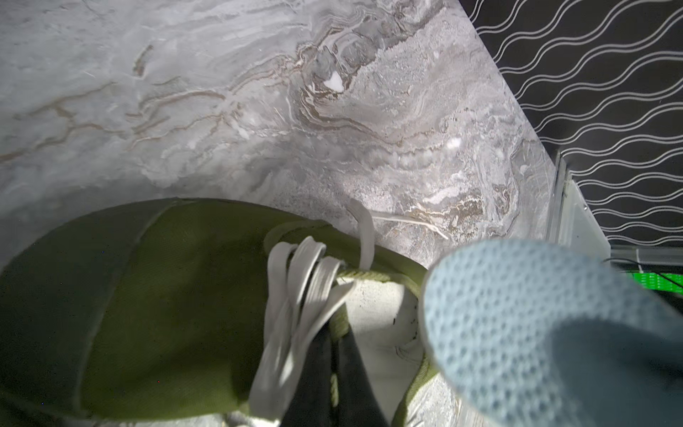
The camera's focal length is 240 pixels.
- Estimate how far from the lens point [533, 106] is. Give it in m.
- Approx. 0.448m
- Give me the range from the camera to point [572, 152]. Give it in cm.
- Approx. 46.5cm
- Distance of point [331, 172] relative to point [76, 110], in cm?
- Approx. 16.0cm
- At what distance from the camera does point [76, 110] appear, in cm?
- Approx. 13.1cm
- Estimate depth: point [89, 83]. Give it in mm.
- Approx. 135mm
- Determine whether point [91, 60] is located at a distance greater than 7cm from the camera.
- Yes
